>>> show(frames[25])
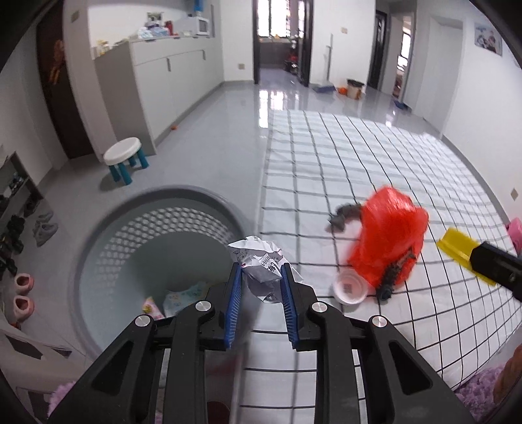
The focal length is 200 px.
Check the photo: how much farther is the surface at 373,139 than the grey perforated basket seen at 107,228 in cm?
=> about 19.3 centimetres
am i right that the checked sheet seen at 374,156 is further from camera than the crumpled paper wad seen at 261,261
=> yep
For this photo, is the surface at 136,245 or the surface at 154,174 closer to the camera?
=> the surface at 136,245
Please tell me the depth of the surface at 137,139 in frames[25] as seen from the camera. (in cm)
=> about 97.8 centimetres
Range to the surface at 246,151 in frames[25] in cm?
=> about 121.7 centimetres
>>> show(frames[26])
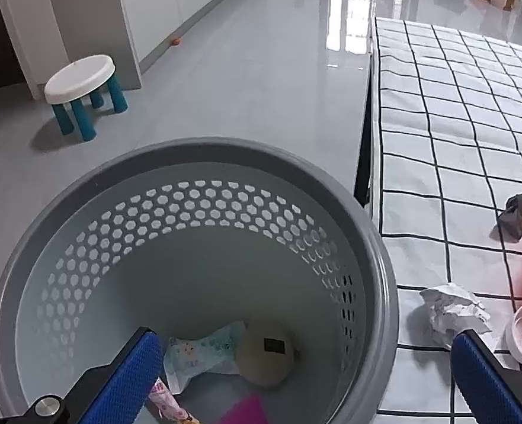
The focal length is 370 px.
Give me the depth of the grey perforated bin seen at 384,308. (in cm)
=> about 17.6 centimetres
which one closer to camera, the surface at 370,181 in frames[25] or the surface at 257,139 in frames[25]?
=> the surface at 370,181 in frames[25]
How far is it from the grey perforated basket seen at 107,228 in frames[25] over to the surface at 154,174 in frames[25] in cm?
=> about 96.0 centimetres
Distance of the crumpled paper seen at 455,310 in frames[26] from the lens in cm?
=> about 16.4 centimetres
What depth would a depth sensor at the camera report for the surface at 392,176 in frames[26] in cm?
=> about 26.1 centimetres
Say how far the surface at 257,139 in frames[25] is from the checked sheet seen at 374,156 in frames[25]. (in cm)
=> about 106.3 centimetres
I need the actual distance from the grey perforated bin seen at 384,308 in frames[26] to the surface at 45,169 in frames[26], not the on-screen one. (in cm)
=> about 119.4 centimetres
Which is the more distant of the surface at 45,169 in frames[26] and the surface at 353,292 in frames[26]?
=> the surface at 45,169 in frames[26]
